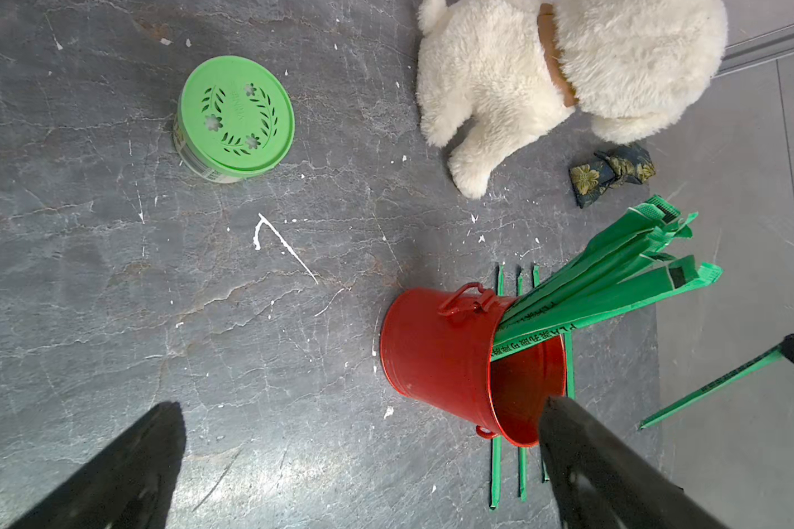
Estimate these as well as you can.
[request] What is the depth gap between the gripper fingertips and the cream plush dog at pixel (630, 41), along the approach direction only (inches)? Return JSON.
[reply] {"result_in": 9}
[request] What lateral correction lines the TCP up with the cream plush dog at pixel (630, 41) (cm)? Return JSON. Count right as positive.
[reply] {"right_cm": 19}
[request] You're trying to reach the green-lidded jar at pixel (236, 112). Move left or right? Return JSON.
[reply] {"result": "left"}
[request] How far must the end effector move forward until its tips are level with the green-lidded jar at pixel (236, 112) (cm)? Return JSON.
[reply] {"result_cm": 16}
